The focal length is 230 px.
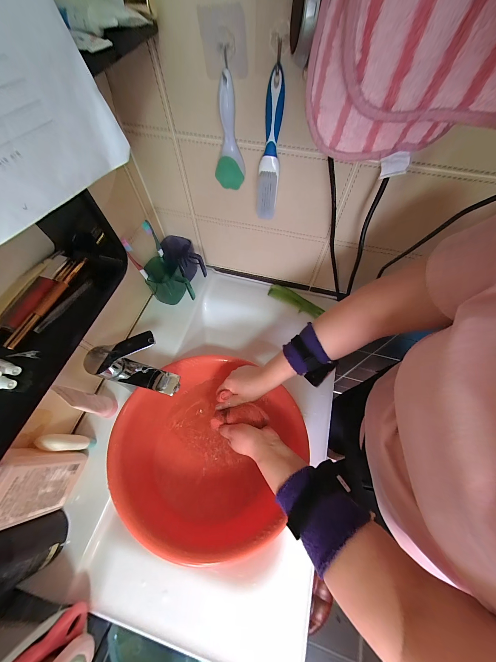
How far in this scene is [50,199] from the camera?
15.2 cm

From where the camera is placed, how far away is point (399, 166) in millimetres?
213

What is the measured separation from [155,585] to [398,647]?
0.369 m

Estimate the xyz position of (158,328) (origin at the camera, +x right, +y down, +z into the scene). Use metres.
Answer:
(-0.227, -0.006, 0.572)

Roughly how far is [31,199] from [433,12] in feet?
0.835

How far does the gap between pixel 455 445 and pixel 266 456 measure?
238 mm

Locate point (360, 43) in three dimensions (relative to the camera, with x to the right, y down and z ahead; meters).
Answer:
(0.069, -0.176, 0.139)

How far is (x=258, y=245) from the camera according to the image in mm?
535

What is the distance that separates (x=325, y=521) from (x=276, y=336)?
1.369 feet

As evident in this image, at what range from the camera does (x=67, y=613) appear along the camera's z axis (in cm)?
32.0

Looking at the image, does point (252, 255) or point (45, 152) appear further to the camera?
point (252, 255)

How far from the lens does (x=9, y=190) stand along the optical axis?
135 millimetres

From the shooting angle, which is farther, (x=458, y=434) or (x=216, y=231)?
(x=216, y=231)

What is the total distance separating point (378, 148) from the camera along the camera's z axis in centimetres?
19.3

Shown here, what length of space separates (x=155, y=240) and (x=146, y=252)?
0.125ft

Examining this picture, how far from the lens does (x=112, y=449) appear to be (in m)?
0.383

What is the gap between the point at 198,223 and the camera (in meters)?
0.525

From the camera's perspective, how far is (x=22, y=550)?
0.321 metres

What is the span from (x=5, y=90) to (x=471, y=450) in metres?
0.386

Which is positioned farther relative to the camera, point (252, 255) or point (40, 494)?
point (252, 255)

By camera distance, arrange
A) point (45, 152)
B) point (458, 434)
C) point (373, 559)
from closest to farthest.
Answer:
point (45, 152) → point (458, 434) → point (373, 559)

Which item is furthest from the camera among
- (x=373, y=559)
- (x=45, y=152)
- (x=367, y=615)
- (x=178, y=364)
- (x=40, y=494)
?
(x=178, y=364)

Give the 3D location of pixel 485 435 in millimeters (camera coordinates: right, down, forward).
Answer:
(185, 81, 177)
